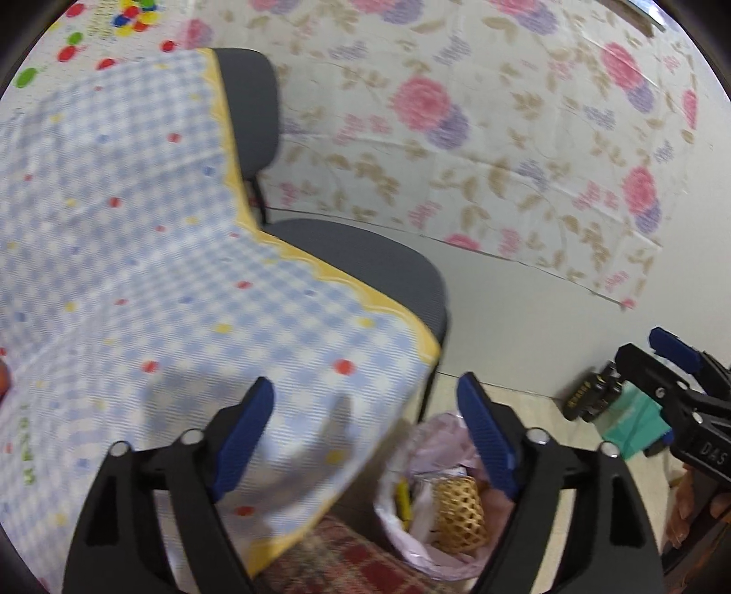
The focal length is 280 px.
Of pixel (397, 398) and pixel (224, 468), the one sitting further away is pixel (397, 398).
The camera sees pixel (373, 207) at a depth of 570 millimetres.
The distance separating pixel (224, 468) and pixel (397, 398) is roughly 190 millimetres.
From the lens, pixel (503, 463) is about 67 millimetres away.
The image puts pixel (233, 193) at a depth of 402 millimetres.
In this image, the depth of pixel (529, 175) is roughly 426 millimetres.
